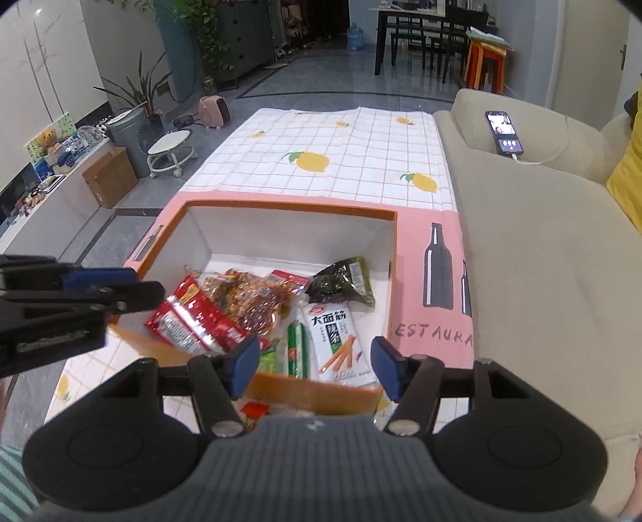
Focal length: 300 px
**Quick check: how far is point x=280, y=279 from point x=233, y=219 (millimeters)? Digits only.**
107

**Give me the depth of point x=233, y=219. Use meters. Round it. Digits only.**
0.41

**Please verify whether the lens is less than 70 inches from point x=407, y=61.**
No.

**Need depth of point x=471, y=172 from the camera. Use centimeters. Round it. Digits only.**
59

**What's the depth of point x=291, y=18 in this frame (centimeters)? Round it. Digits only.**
363

